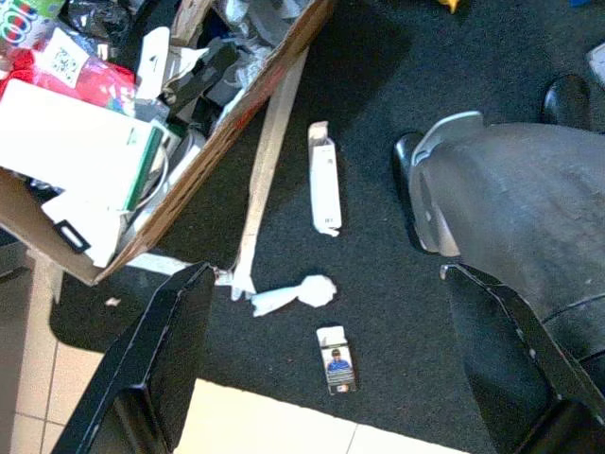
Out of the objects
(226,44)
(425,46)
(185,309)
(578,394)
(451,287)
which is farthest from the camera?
(425,46)

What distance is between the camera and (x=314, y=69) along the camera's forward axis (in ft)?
1.89

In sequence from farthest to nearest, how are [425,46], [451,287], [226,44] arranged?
[425,46]
[226,44]
[451,287]

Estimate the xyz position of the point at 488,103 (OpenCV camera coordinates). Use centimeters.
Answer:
(27.8, -18.1, 58.2)

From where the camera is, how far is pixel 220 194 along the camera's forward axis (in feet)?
2.01

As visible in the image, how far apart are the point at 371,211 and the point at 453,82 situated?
0.23 m

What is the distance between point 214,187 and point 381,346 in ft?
1.30

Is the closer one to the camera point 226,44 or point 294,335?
point 226,44

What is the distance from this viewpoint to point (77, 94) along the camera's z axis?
471 millimetres

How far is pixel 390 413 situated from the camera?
0.69m

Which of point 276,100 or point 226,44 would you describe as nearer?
point 226,44

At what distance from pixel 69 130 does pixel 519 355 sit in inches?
21.02

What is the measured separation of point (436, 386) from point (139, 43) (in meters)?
0.72

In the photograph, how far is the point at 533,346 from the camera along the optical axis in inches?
2.79

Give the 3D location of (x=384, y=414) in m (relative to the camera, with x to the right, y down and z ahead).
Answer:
(0.140, 0.355, 0.688)

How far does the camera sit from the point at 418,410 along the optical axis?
68.4 centimetres

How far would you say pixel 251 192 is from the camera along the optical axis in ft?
2.01

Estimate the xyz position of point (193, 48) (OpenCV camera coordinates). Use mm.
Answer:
(-147, -221, 483)

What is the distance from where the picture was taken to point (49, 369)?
0.71 metres

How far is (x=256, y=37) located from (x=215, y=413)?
2.112ft

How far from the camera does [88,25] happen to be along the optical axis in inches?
17.87

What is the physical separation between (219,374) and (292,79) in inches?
20.55

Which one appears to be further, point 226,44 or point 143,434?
point 226,44
